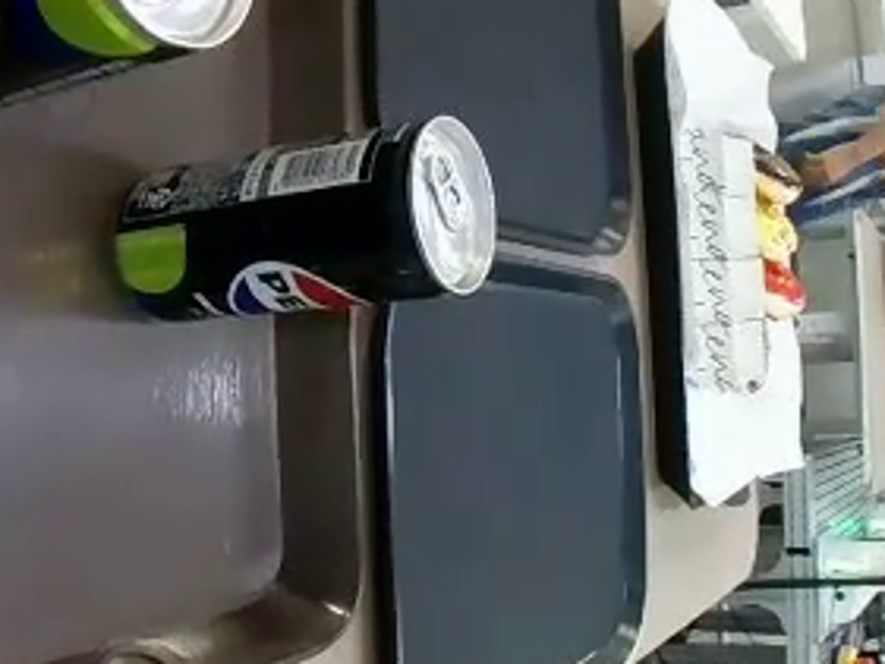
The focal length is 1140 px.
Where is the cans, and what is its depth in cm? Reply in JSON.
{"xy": [319, 218], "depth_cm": 31.5}
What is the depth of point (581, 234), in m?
0.730
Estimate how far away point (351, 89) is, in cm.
45.9
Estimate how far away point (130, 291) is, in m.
0.365
